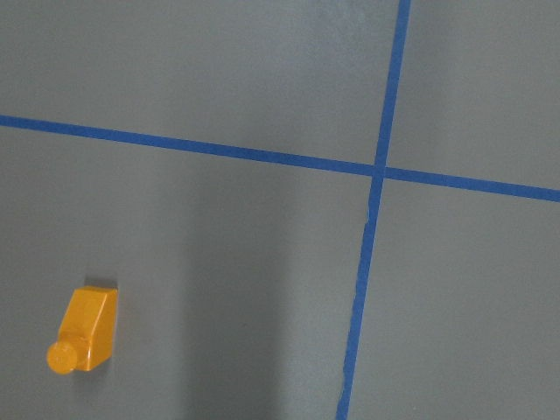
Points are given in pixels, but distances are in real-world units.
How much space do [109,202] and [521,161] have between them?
1.216 ft

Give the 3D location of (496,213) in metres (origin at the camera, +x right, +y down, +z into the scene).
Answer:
(0.188, 0.005, 0.353)

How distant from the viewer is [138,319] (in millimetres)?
374

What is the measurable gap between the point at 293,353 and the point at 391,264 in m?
0.119

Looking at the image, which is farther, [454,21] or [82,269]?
[82,269]

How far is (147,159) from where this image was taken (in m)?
0.374

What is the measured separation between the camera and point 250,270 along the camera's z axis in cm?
36.7

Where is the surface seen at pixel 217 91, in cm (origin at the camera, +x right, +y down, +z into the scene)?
(-5.8, -10.7, 37.0)

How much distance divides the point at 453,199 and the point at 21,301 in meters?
0.410

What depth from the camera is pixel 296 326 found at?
1.195 feet

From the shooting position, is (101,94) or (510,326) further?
(101,94)

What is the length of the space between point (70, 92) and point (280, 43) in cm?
20.2

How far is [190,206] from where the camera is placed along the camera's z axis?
14.62 inches

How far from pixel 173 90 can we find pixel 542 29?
1.086ft

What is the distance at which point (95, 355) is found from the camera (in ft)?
1.139

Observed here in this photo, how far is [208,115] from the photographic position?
37.1 centimetres

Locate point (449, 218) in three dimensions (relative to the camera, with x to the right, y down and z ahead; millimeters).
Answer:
(148, 8, 355)

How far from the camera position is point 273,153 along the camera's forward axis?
0.366 meters

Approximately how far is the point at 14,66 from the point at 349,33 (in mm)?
317

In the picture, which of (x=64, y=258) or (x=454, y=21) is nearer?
(x=454, y=21)

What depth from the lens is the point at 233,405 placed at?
0.368 m
